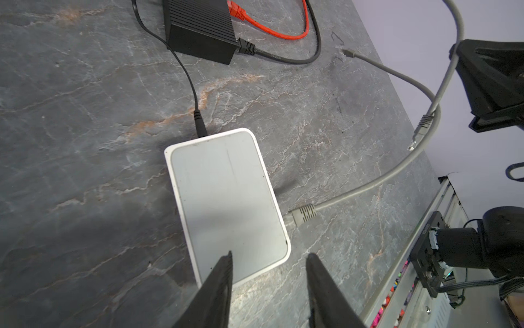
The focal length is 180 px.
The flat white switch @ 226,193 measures 8 cm across.
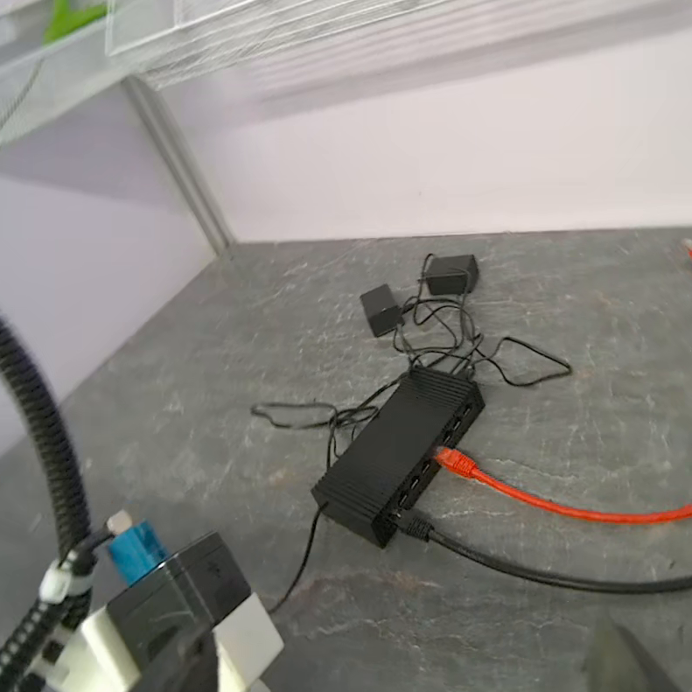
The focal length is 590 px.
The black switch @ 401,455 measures 7 cm across.
